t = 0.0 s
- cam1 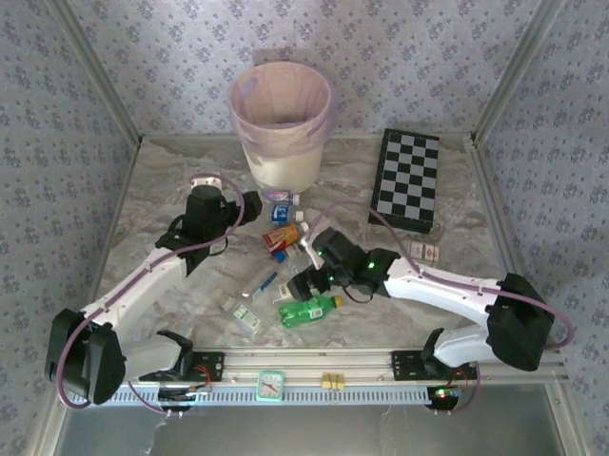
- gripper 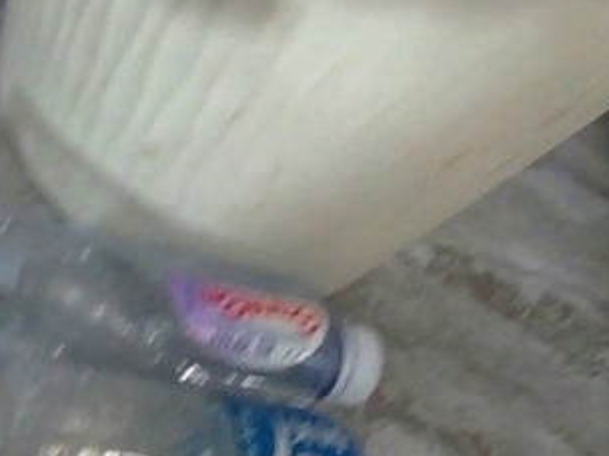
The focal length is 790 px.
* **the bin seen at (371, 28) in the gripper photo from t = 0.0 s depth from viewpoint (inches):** 8.0
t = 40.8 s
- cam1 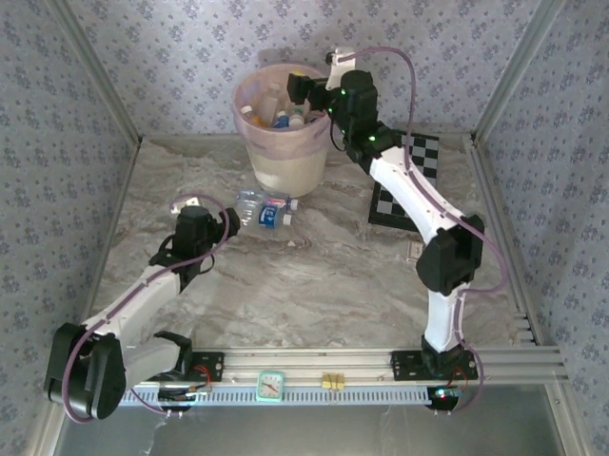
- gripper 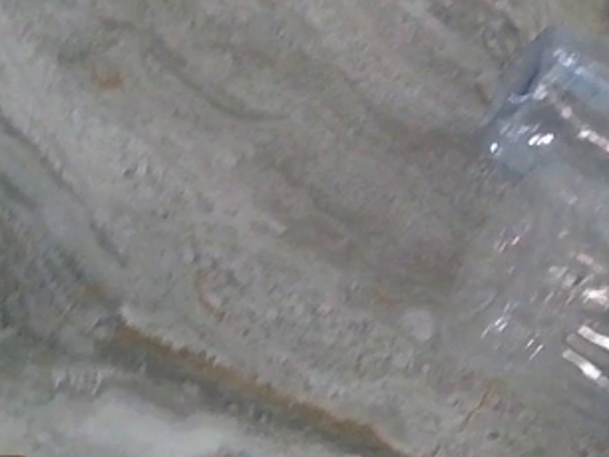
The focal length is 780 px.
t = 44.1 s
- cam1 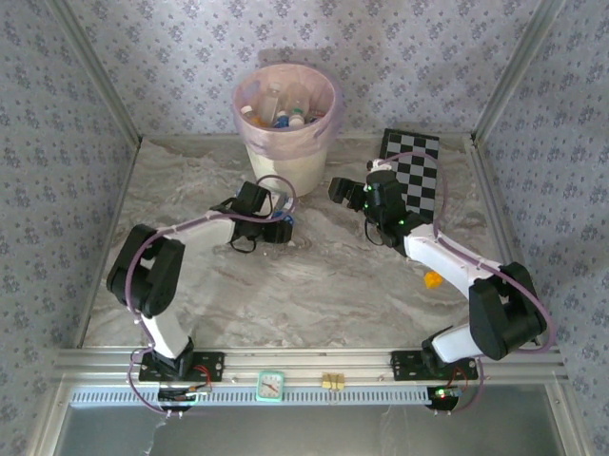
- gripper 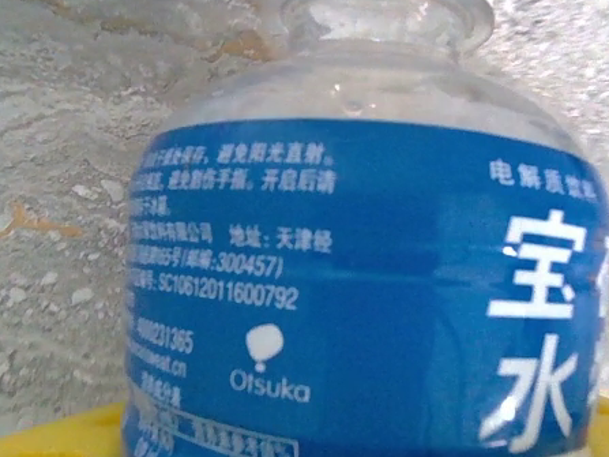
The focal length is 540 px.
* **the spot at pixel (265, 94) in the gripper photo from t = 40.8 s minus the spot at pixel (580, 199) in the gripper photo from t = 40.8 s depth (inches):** 2.1
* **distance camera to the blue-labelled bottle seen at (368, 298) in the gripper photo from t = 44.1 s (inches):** 2.1
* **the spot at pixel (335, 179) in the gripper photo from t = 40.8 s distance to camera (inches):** 9.8
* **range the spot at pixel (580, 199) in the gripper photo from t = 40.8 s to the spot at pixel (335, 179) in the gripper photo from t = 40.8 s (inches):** 3.1
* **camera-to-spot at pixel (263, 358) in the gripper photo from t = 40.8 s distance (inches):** 8.8
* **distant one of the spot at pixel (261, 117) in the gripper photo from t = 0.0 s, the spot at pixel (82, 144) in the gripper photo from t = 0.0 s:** spot at pixel (82, 144) in the gripper photo from t = 0.0 s
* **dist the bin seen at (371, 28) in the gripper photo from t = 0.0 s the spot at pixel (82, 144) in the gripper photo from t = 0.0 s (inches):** 5.1
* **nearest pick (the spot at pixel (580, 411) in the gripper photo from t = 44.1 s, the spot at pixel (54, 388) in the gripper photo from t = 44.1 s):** spot at pixel (580, 411) in the gripper photo from t = 44.1 s
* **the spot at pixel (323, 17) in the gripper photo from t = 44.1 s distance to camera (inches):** 2.9
